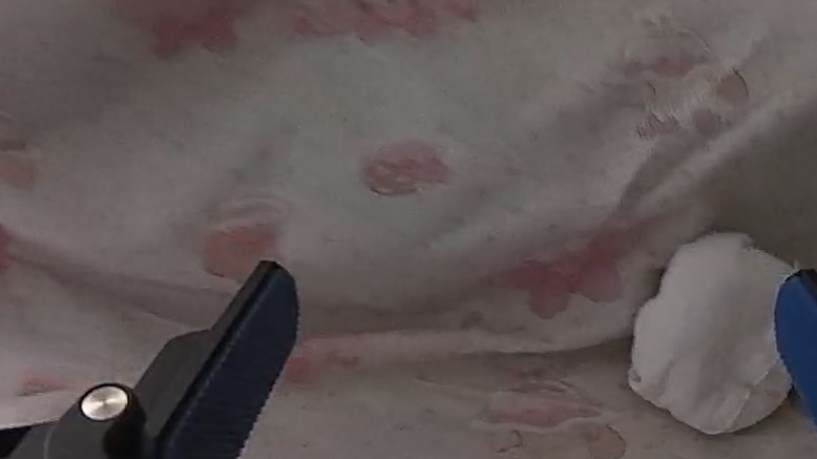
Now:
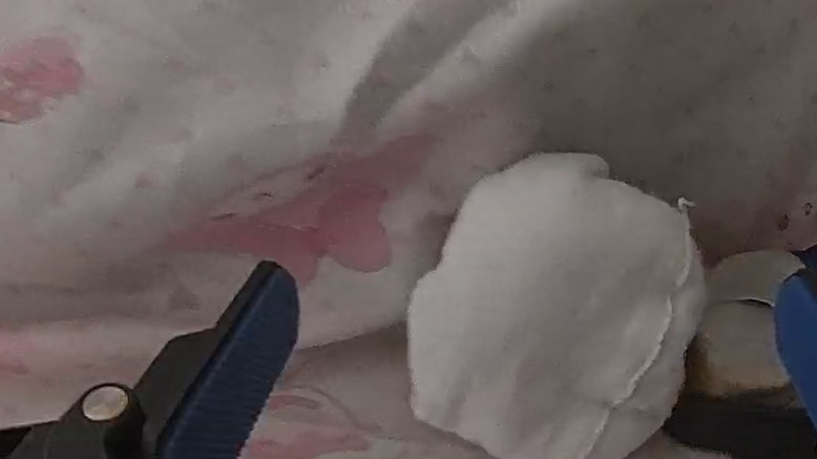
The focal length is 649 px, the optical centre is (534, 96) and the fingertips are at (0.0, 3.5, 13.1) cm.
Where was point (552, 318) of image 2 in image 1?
[720, 330]
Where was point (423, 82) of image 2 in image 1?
[660, 186]
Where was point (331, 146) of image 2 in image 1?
[608, 221]
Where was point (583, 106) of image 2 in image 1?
[742, 204]
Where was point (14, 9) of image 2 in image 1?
[384, 121]
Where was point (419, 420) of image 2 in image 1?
[637, 395]
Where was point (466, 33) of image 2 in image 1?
[684, 159]
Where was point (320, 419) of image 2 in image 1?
[565, 398]
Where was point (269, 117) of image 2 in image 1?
[572, 203]
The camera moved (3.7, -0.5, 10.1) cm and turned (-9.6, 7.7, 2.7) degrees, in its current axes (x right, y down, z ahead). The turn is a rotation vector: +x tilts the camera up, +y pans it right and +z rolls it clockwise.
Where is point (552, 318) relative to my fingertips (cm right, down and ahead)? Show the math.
Match in image 1: (720, 330)
Lens distortion: too large to triangulate
Depth by eye ≈ 12.8 cm
Right of the camera ≈ 0.4 cm
Down from the camera ≈ 4.6 cm
From the fingertips = (right, down, depth) − fingertips = (0.4, 4.6, 12.8) − (0.0, 3.5, 13.1) = (0.4, 1.1, -0.3) cm
Between the fingers? yes
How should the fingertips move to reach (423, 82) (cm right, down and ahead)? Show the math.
Match in image 1: (660, 186)
Lens distortion: small
Without the rotation = (660, 186) rotated by (9.6, -7.7, -2.7) degrees = (572, 72)
Shift in x = 572 − 423 = 149 px
Pixels from centre = 572 − 534 = 38 px
Depth = (focal length × move right − pixels from centre × move ahead) ÷ shift = (649 × 3.7 − 38 × 10.1) ÷ 149 = (2401.3 − 383.8) ÷ 149 = 2017.5 ÷ 149 = 13.5 cm
Right of the camera = (x − centre x) × depth ÷ focal length = (423 − 534) × 13.5 ÷ 649 = -2.3 cm
Down from the camera = (y − centre y) × depth ÷ focal length = (82 − 96) × 13.5 ÷ 649 = -0.3 cm
From the fingertips = (right, down, depth) − fingertips = (-2.3, -0.3, 13.5) − (0.0, 3.5, 13.1) = (-2.3, -3.8, 0.4) cm
Between the fingers? no
